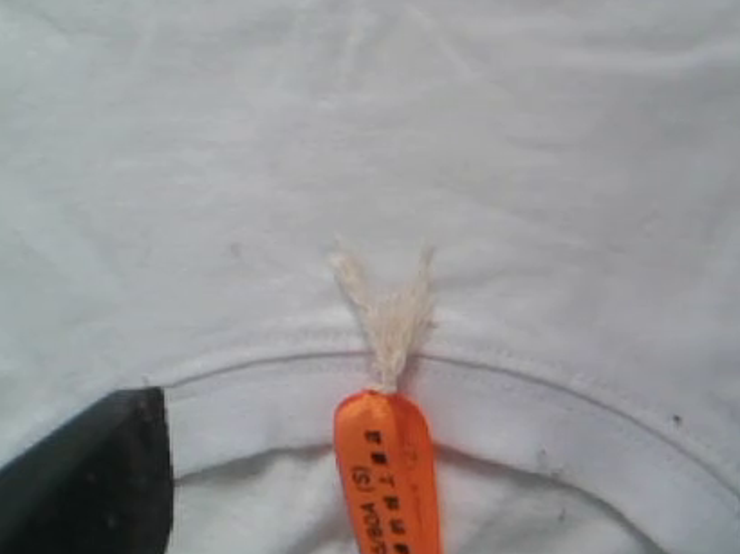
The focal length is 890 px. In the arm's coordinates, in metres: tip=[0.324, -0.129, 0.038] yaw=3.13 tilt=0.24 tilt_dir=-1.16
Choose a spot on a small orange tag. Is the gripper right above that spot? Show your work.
Small orange tag: pixel (390, 500)
Where the gripper would land: (491, 343)
Gap right in the image ≈ -0.019 m
Gap up in the image ≈ -0.028 m
Image right, in the arm's axes = (cos(yaw), sin(yaw)) = (cos(3.13), sin(3.13)) = (-1.000, 0.012)
Image up, in the arm's axes = (-sin(yaw), cos(yaw)) = (-0.012, -1.000)
Move = gap right × image right + gap up × image up = -0.019 × (-1.000, 0.012) + (-0.028) × (-0.012, -1.000) = (0.019, 0.028) m
Goal = tip + move = (0.324, -0.129) + (0.019, 0.028) = (0.343, -0.101) m
Distance to move = √(0.019² + 0.028²) = 0.034 m
Lined up (within 0.02 m)? 0.034 ≥ 0.02, so no
